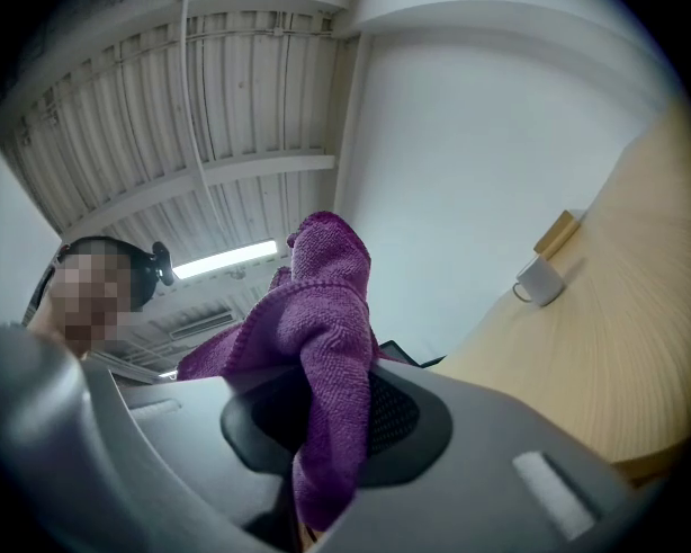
[request] Depth estimate for point <187, 265>, please. In feet, please. Answer in a sentence.
[reply] It's roughly 4.4 ft from the lens.
[request] camera to point <491, 188> distance pls
In feet, please. Tell me briefly.
[reply] Depth: 2.2 ft.
[request] distance from camera to point <335, 133>? In feet, please. Tell me briefly.
[reply] About 4.7 ft from the camera.
[request] camera to point <406, 231> distance pls
In feet, please. Tell me briefly.
[reply] Approximately 4.3 ft.
[request] What's the camera depth reading for point <468, 226>? In feet, please. Tell me briefly.
[reply] Depth: 2.8 ft.
[request] Of the two, point <213, 319> and point <429, 338>, which one is farther back? Answer in a sentence.
[reply] Point <213, 319> lies farther out.
[request] How far do you reckon point <491, 188> is from point <335, 133>? In feet, please. Answer in a sentence.
[reply] It comes to 4.9 ft.
[request] Give an estimate of the distance between point <429, 338> and point <468, 226>. In feet, please. Tell me briefly.
[reply] About 3.4 ft.
